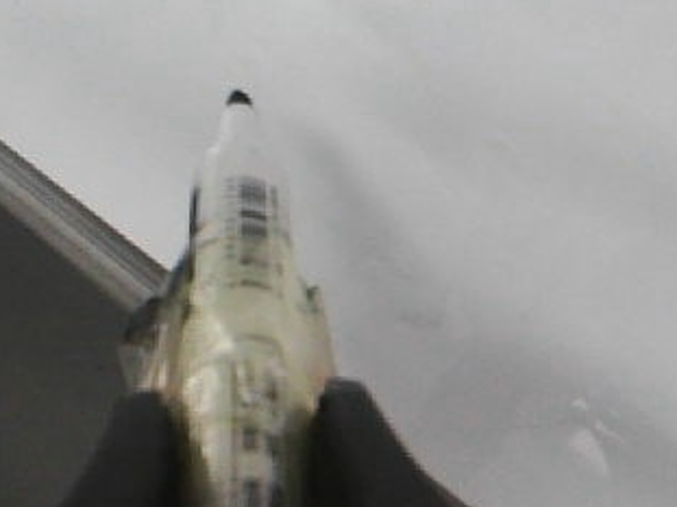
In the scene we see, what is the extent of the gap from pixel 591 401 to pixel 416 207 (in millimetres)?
51

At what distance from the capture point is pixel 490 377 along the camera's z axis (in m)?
0.232

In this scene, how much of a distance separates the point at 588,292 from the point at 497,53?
4.9cm

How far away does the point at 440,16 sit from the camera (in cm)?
19.9

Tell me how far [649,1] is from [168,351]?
102mm

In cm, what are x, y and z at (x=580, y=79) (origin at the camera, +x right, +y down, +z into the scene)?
(4.2, -3.1, 19.0)

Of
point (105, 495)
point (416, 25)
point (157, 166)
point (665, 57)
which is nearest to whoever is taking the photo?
point (105, 495)

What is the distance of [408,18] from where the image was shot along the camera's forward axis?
8.01 inches

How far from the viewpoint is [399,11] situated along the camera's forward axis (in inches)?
8.02

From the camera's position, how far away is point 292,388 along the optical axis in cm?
11.8

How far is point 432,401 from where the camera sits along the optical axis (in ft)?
0.804

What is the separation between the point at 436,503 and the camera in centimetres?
9.1

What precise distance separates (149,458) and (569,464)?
0.151m

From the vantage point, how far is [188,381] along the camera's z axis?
11.7cm

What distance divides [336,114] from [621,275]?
0.065 m

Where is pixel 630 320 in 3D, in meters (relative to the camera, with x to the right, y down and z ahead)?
(0.054, 0.012, 0.207)

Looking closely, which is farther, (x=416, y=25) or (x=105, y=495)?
(x=416, y=25)

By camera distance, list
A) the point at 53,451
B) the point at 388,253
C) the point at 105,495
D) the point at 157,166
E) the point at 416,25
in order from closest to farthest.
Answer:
the point at 105,495, the point at 416,25, the point at 388,253, the point at 157,166, the point at 53,451

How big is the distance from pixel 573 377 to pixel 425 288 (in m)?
0.035

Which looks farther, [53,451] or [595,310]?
[53,451]

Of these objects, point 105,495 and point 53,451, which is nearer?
point 105,495

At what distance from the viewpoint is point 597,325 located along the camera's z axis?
211 mm

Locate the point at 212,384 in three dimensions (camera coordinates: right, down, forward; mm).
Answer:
(-14, 14, 116)
